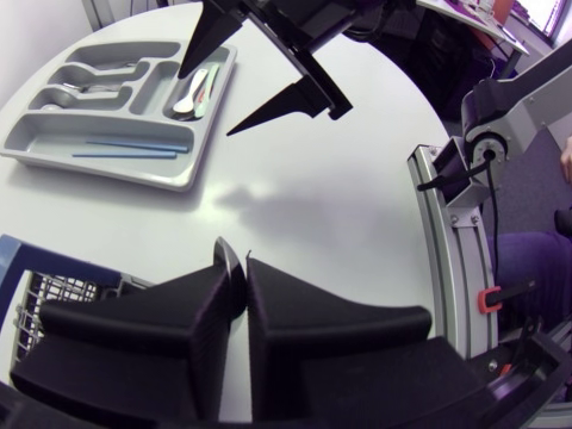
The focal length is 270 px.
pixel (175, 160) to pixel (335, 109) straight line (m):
0.22
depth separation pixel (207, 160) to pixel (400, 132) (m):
0.06
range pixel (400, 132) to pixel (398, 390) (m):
0.42
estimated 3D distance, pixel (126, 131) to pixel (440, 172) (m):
0.42
